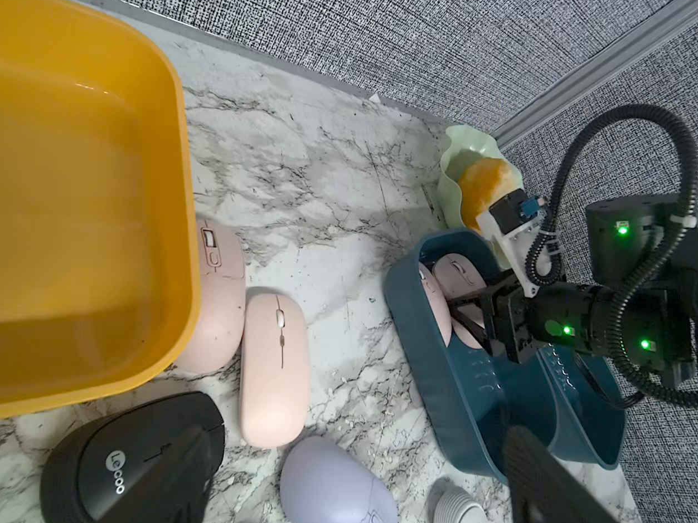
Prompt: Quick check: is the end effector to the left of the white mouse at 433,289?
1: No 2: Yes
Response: 2: Yes

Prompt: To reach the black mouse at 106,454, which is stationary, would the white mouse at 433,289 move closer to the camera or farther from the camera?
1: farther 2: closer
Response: 2: closer

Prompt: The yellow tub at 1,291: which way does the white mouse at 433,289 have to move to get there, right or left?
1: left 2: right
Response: 1: left

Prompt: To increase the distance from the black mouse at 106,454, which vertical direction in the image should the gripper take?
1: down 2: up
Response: 2: up

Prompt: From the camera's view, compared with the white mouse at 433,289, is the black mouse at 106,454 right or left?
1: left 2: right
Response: 1: left

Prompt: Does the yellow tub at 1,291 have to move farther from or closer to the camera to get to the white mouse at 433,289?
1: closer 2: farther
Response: 2: farther

